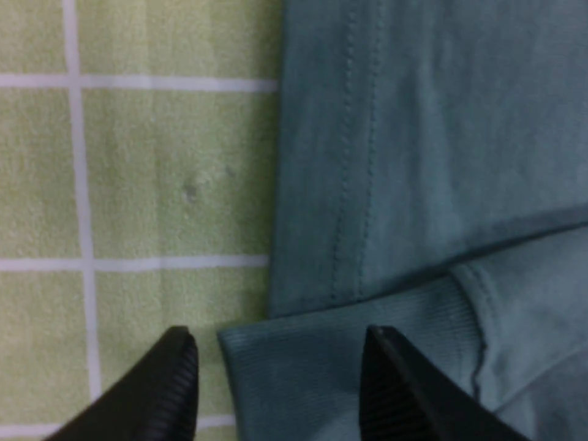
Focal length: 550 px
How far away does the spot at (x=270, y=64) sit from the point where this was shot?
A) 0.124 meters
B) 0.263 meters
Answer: A
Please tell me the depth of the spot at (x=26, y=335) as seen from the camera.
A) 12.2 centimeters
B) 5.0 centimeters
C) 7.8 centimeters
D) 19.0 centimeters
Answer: A
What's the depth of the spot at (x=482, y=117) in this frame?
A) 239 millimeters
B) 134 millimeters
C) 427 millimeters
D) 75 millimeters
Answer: B
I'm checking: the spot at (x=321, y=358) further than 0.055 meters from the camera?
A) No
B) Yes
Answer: B
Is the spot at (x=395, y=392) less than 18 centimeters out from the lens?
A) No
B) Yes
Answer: B
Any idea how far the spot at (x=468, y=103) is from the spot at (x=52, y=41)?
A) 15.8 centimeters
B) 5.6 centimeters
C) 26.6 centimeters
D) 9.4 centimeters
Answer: D
